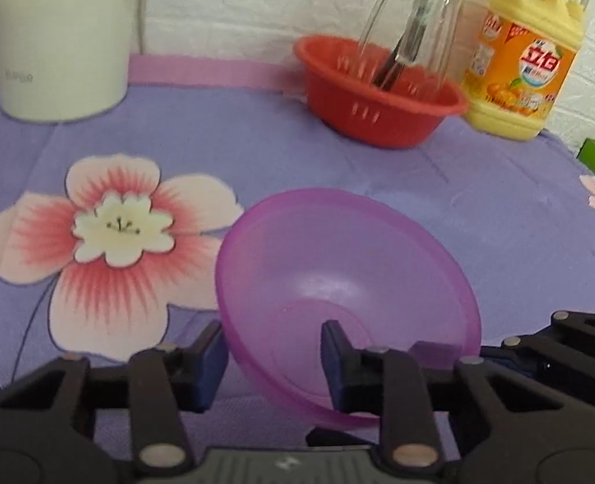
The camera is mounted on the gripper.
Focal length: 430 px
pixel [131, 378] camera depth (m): 0.085
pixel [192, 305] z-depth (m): 0.215
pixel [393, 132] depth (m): 0.382
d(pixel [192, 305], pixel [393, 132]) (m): 0.257
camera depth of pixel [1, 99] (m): 0.298
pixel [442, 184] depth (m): 0.380
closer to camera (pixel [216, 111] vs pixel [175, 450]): pixel [175, 450]
